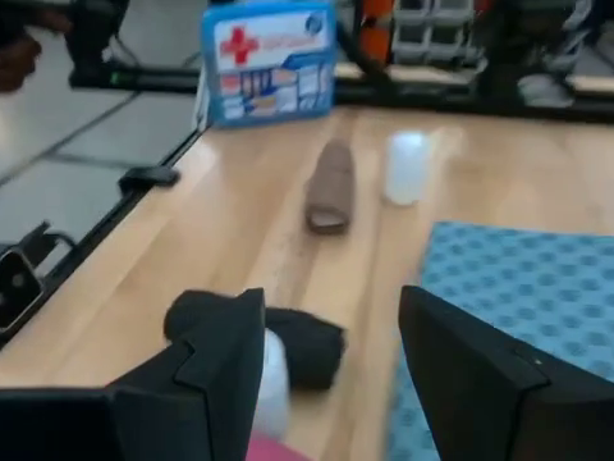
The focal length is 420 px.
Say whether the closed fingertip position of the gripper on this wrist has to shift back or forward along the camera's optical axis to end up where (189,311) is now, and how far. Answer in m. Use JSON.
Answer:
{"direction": "forward", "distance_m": 0.124}

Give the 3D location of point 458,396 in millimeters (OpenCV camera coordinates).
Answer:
(28, 30, 76)

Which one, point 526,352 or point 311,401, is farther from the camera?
point 311,401

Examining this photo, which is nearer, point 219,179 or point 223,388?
point 223,388

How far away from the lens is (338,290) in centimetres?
29.1

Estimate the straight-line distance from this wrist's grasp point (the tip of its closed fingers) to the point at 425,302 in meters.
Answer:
0.025

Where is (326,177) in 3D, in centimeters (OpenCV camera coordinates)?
(1.6, -4.4, 34.4)

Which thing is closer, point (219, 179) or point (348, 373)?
point (348, 373)

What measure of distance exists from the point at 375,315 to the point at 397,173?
135 mm

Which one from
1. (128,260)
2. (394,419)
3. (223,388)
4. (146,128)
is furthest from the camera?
(146,128)

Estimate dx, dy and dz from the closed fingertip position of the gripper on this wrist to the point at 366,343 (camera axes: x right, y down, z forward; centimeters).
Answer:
(3.0, 5.0, 14.7)

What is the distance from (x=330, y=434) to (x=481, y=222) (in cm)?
22.3

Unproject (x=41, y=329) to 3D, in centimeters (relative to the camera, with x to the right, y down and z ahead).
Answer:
(-17.4, 6.5, 26.3)

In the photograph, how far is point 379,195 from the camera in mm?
384

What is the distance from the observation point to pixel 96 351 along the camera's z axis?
0.820 ft

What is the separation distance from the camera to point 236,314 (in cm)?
8.7

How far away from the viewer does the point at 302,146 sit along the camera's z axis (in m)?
0.461

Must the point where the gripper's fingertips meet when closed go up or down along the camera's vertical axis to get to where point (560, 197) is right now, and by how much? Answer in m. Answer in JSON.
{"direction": "up", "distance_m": 0.049}

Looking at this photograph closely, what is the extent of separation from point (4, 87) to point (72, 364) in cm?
27.2

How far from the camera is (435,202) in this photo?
0.374 metres

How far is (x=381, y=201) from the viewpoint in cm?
37.6

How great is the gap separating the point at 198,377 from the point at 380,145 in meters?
0.428

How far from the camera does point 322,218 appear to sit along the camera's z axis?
332 mm

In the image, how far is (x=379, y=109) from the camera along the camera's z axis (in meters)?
0.539

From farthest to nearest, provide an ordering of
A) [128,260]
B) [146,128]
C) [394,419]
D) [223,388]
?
1. [146,128]
2. [128,260]
3. [394,419]
4. [223,388]

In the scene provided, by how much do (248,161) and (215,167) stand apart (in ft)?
0.114

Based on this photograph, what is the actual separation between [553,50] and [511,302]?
39.7 cm
